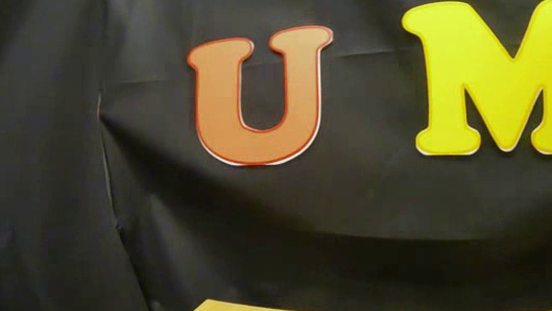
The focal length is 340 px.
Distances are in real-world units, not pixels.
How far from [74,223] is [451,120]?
2.794 feet

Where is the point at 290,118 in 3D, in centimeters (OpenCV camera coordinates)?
(2.3, -6.8, 54.1)

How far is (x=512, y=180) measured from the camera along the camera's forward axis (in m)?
0.399

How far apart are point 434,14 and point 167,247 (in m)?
0.733

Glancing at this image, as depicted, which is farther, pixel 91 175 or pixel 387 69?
pixel 91 175

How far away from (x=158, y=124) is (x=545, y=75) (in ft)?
2.329

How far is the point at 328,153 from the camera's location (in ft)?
1.701

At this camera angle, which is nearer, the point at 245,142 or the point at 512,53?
the point at 512,53

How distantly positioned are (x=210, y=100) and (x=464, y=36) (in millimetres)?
449

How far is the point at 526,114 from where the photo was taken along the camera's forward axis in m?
0.377

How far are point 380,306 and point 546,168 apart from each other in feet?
1.276

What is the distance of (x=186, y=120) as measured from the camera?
2.100 ft

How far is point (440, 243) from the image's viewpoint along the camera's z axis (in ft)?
1.503

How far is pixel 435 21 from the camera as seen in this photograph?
419mm

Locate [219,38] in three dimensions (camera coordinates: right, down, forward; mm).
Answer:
(-115, -251, 597)

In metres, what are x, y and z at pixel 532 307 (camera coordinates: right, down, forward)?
(0.431, 0.300, 0.392)

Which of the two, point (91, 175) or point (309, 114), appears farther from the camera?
point (91, 175)

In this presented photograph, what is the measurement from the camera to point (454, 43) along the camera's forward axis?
0.412m

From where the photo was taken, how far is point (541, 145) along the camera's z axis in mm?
372

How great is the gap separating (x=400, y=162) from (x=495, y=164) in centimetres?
14.6

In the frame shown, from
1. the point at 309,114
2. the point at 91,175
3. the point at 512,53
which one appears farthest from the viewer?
the point at 91,175

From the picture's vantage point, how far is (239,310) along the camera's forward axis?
0.575 m

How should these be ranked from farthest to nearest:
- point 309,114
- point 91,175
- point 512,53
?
1. point 91,175
2. point 309,114
3. point 512,53
